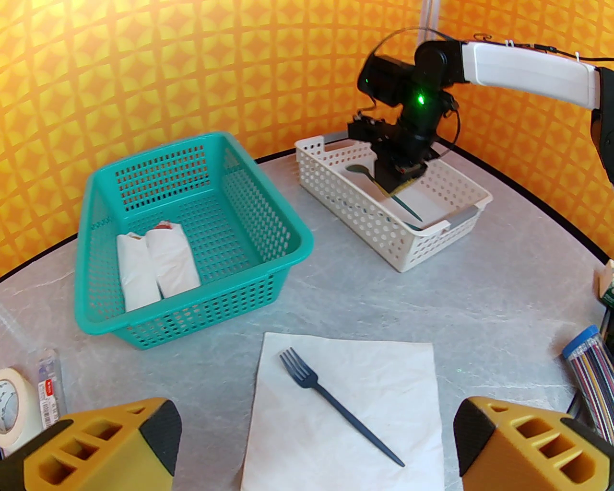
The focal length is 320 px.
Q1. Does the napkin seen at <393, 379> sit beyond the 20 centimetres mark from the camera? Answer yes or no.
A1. yes

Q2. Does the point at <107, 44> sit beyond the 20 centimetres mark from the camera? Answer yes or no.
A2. yes

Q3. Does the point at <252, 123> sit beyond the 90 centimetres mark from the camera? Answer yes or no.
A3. no

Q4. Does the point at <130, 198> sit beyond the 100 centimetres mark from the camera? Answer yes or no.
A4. no

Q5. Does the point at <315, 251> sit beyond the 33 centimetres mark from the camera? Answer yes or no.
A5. yes

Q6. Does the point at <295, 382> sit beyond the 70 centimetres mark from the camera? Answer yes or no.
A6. no

